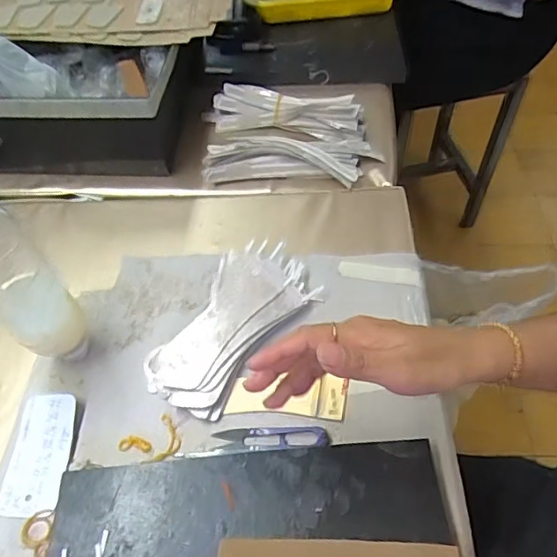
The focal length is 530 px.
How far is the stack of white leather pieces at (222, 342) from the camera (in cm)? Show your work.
Edge pixels: (282, 243), (152, 393)
Actual size ≈ 19.6 cm
Size in pixels = √((282 − 152)² + (393 − 243)²) = 198 px
Distance from the camera = focal length × actual size / size in pixels = 530 × 19.6 / 198 = 52.5 cm
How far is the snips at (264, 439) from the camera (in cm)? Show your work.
Edge pixels: (212, 437), (329, 435)
Actual size ≈ 10.2 cm
Size in pixels = √((329 − 212)² + (437 − 435)²) = 117 px
Distance from the camera = focal length × actual size / size in pixels = 530 × 10.2 / 117 = 46.2 cm
